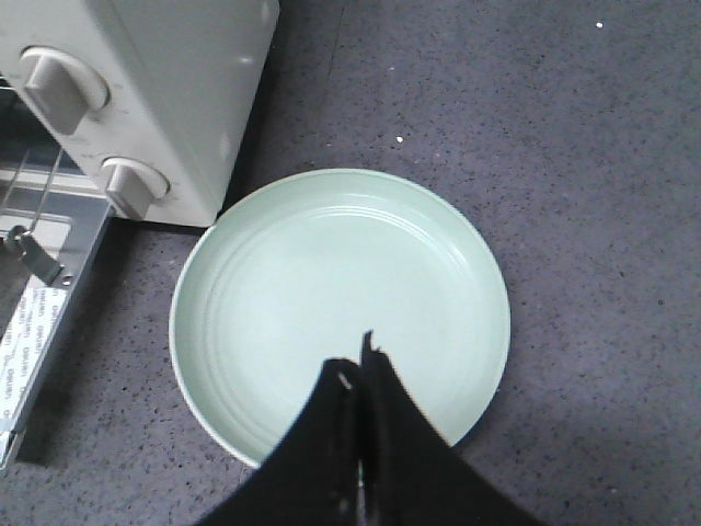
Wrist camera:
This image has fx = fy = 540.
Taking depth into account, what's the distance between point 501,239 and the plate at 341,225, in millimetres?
The 3D distance between point 501,239 and the plate at 341,225 comes to 107mm.
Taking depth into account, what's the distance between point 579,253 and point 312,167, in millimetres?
The 3D distance between point 579,253 and point 312,167 comes to 192mm.
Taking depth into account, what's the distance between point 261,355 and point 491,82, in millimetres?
The 3D distance between point 261,355 and point 491,82 comes to 275mm.
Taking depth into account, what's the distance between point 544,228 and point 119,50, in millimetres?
The 3D distance between point 544,228 and point 119,50 comes to 275mm.
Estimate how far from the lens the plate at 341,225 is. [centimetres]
Looking through the camera, the plate at 341,225 is about 36.2cm away.
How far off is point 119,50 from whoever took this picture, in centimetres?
In this image, the depth of point 119,50 is roughly 21.7cm.
